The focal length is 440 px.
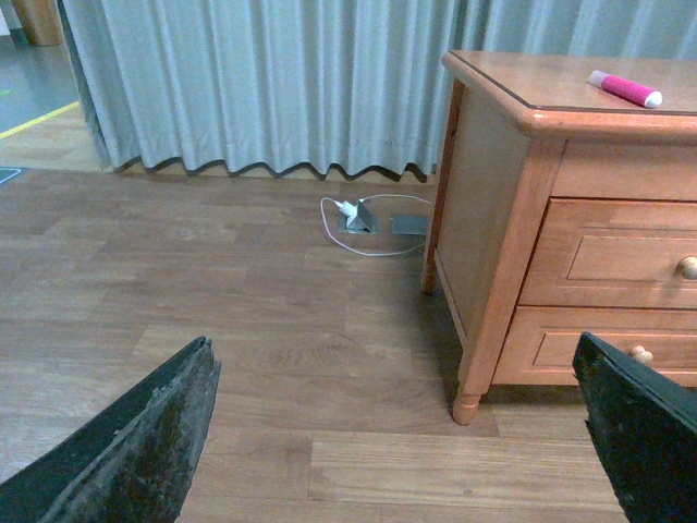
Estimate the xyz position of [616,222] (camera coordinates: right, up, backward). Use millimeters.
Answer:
(303, 50, -486)

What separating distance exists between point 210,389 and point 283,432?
2.130ft

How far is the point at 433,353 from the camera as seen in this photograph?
86.3cm

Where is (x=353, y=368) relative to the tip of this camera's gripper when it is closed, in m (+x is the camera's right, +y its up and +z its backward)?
(0.001, -0.170, -0.721)

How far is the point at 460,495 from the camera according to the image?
2.030 feet

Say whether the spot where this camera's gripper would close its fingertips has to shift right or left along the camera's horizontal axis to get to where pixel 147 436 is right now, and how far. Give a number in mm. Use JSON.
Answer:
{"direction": "left", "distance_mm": 43}

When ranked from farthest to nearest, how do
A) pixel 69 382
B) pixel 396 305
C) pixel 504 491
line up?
pixel 396 305
pixel 69 382
pixel 504 491

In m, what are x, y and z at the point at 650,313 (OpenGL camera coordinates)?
(0.394, -0.059, -0.560)

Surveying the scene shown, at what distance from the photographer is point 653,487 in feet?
0.249

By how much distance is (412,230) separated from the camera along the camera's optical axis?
127.9cm

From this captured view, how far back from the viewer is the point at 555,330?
1.900ft

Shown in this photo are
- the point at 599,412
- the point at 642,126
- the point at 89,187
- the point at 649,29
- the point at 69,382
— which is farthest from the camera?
the point at 89,187

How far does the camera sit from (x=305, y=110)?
142.7 cm

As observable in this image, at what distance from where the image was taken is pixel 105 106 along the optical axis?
4.629 feet

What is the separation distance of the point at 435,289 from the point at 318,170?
0.715 metres

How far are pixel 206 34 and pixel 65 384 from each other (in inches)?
41.07

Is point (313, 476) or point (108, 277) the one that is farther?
point (108, 277)

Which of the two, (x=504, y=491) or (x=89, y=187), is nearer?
(x=504, y=491)

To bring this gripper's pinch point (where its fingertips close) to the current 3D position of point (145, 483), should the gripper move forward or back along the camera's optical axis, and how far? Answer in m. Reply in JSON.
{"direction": "back", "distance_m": 0.028}

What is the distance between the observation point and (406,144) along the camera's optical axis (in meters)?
1.480

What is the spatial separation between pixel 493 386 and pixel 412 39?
1024mm

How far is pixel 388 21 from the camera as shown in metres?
1.263

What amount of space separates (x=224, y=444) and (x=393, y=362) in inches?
13.28

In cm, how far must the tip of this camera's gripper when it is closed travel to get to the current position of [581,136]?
41.2

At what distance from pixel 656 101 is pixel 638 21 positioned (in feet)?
3.363

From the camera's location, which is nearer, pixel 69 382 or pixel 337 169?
pixel 69 382

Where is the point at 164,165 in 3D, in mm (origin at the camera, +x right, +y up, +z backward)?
(-669, 374, -1580)
